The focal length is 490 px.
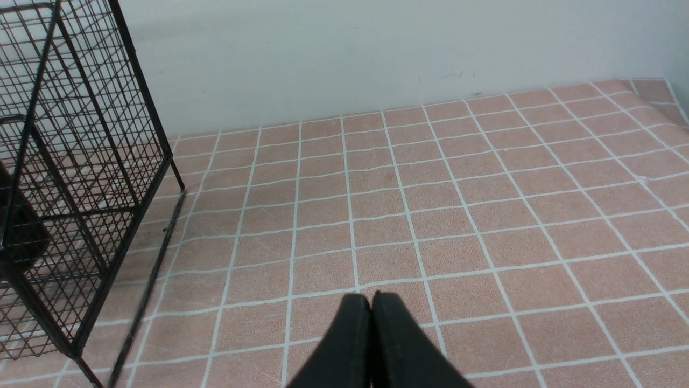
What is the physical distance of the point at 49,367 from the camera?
0.320m

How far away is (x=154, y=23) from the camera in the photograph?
0.517 metres

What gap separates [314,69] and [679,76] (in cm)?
42.7

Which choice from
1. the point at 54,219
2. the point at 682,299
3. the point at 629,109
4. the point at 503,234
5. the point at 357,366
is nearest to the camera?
the point at 357,366

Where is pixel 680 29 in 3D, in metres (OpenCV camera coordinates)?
(0.373, -0.188, 0.540)

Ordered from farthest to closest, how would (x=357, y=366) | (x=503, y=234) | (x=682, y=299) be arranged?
1. (x=503, y=234)
2. (x=682, y=299)
3. (x=357, y=366)

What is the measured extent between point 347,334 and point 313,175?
38.9 centimetres

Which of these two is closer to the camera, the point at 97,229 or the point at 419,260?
the point at 419,260

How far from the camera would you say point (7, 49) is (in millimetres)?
521

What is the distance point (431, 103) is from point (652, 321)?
1.163 ft

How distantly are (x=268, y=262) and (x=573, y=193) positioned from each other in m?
0.257

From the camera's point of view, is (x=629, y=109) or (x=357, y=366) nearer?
(x=357, y=366)

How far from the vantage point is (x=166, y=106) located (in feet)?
1.885

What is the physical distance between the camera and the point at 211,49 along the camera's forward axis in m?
0.537

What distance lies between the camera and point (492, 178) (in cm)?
43.8

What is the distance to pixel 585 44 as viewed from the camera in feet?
1.799

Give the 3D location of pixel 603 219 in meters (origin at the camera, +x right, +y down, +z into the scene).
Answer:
(0.199, 0.016, 0.377)

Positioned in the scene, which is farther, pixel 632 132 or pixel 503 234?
pixel 632 132

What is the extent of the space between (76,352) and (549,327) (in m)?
0.276

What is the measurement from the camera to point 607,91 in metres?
0.550

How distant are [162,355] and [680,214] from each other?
15.26 inches

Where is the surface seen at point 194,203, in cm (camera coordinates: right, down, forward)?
(-14.3, 0.4, 46.4)

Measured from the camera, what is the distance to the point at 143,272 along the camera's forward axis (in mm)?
389
